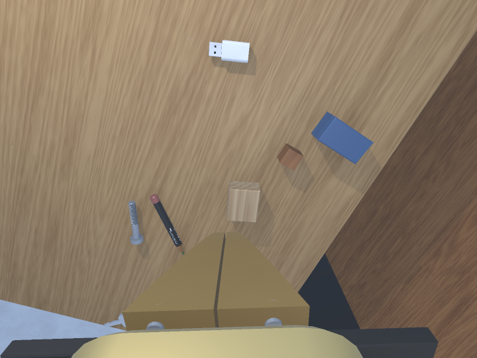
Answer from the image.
right shift needed to reach the bolt @ (134,225)? Write 1 for yes and 0 for no.

0

What lateral offset do the fingertips have to make up to be aligned with the cube @ (290,156)? No need to be exact.

right by 0.06 m

How far from the tips of my gripper is the plug @ (230,50)? No need to be exact.

0.19 m

quick check: point (181,124) left or right of the tool tip

left

